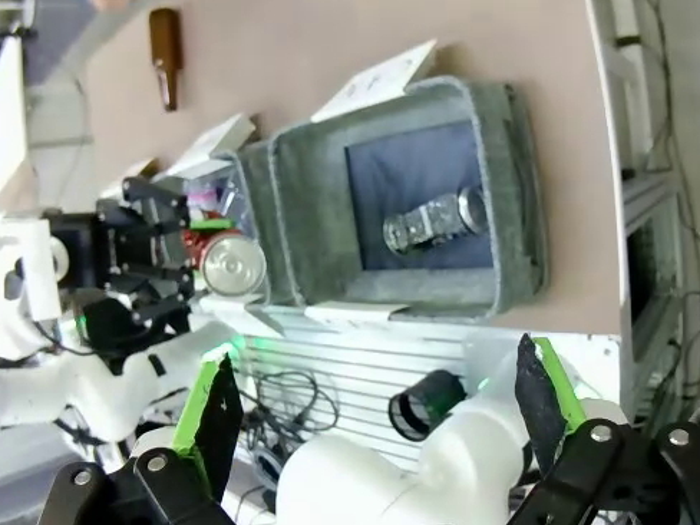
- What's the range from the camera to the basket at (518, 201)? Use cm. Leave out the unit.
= 46.1
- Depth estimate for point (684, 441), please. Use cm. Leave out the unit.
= 8.8
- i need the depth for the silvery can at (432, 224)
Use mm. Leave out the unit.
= 545
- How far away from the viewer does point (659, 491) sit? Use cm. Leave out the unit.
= 8.7
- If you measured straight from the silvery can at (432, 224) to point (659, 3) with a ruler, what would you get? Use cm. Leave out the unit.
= 103.0
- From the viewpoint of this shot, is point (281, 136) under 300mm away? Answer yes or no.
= No.
